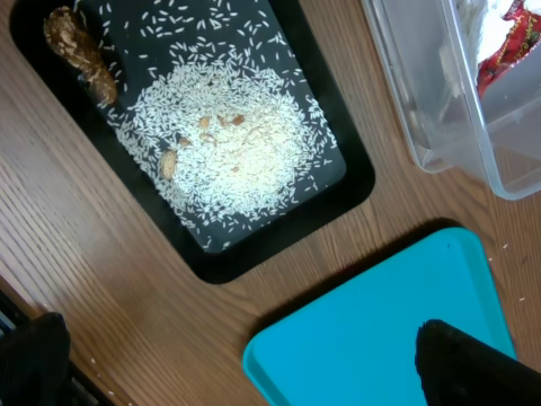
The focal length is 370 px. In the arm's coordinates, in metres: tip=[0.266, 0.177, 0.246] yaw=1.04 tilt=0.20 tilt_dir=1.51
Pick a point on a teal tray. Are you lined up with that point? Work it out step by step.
Teal tray: pixel (331, 356)
Spot straight below the gripper: (195, 143)
Gap right in the picture ≈ 0.157 m
Gap up in the picture ≈ -0.272 m
Picture right, in the arm's axes = (cos(yaw), sin(yaw)) = (cos(1.04), sin(1.04)) = (0.506, 0.862)
Picture up, in the arm's axes = (-sin(yaw), cos(yaw)) = (-0.862, 0.506)
Move = gap right × picture right + gap up × picture up = 0.157 × (0.506, 0.862) + (-0.272) × (-0.862, 0.506) = (0.314, -0.002) m
Target = tip + move = (0.266, 0.177) + (0.314, -0.002) = (0.580, 0.175) m
Distance to move = √(0.314² + (-0.002)²) = 0.314 m
Lined up (within 0.02 m)? 0.314 ≥ 0.02, so no
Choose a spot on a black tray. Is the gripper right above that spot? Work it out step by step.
Black tray: pixel (222, 266)
Spot straight below the gripper: (195, 143)
Gap right in the picture ≈ 0.022 m
Gap up in the picture ≈ -0.123 m
Picture right, in the arm's axes = (cos(yaw), sin(yaw)) = (cos(1.04), sin(1.04)) = (0.506, 0.862)
Picture up, in the arm's axes = (-sin(yaw), cos(yaw)) = (-0.862, 0.506)
Move = gap right × picture right + gap up × picture up = 0.022 × (0.506, 0.862) + (-0.123) × (-0.862, 0.506) = (0.117, -0.043) m
Target = tip + move = (0.266, 0.177) + (0.117, -0.043) = (0.383, 0.134) m
Distance to move = √(0.117² + (-0.043)²) = 0.125 m
Lined up (within 0.02 m)? 0.125 ≥ 0.02, so no
